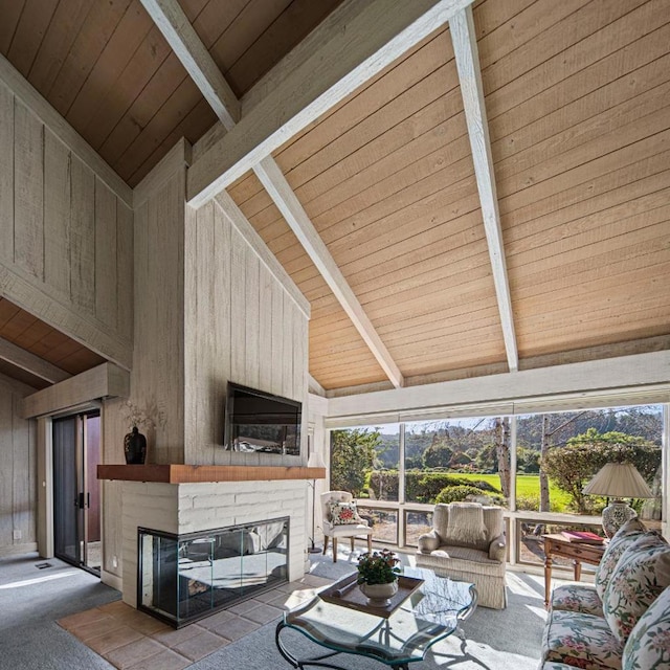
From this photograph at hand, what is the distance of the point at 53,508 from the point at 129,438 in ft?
11.2

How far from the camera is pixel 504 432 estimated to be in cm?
539

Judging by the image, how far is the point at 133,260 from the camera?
4.32 m

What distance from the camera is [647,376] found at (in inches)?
170

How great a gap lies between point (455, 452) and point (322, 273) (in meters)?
2.96

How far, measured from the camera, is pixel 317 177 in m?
3.74

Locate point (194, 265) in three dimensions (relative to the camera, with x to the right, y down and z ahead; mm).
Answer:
(-1160, -574, 3766)

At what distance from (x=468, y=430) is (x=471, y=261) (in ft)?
8.14

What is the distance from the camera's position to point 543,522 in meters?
4.95

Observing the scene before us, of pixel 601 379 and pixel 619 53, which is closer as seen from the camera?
pixel 619 53

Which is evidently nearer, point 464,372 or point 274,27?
point 274,27

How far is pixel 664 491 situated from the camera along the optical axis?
4348mm

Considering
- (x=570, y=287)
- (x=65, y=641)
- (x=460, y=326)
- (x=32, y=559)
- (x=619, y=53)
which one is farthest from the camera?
(x=32, y=559)

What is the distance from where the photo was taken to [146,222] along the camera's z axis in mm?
4207

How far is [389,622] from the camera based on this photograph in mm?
2629

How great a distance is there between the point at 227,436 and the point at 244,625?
138cm

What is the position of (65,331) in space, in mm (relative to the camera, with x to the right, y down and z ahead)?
(-2245, -31, 3807)

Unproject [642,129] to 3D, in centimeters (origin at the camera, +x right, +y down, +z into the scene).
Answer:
(194, -130, 289)

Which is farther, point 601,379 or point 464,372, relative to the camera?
point 464,372

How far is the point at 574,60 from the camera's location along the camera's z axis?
2670 millimetres

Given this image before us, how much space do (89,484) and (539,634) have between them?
4952 millimetres

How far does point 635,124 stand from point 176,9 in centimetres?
300

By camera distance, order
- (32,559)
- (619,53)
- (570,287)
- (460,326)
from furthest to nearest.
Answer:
(32,559), (460,326), (570,287), (619,53)
